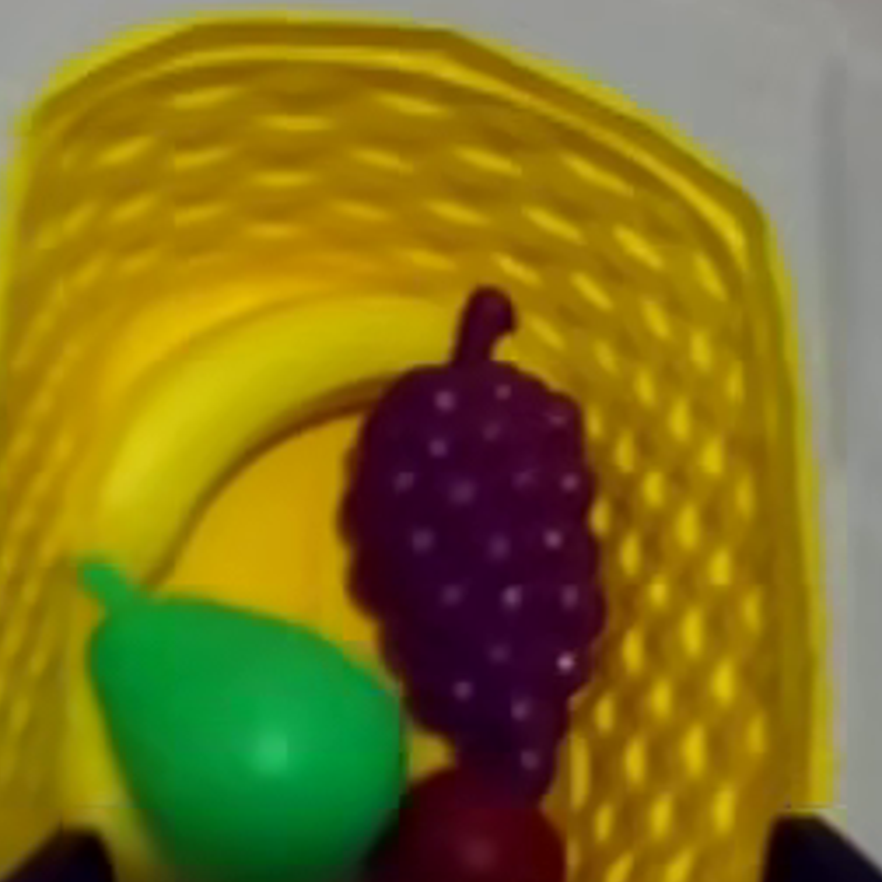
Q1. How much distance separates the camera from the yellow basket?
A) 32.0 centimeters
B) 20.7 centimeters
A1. A

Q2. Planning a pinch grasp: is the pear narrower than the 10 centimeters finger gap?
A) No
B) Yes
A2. B

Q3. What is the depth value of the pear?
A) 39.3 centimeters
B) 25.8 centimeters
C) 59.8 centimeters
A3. B

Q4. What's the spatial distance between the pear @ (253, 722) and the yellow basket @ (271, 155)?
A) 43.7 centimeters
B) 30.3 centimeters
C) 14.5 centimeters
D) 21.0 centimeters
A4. C

